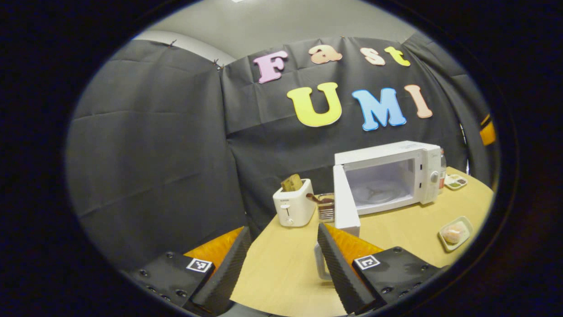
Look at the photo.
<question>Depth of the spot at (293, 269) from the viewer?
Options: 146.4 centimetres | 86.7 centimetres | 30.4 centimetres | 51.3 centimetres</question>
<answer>30.4 centimetres</answer>
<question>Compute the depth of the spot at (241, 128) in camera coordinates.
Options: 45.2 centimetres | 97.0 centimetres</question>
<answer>97.0 centimetres</answer>
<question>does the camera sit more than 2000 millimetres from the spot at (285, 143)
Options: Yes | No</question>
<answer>No</answer>
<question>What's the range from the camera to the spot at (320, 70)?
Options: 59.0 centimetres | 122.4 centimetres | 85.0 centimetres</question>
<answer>85.0 centimetres</answer>
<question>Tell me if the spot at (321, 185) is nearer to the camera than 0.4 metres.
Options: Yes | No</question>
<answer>No</answer>
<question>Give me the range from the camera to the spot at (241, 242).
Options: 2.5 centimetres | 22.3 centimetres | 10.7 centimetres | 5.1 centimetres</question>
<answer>10.7 centimetres</answer>
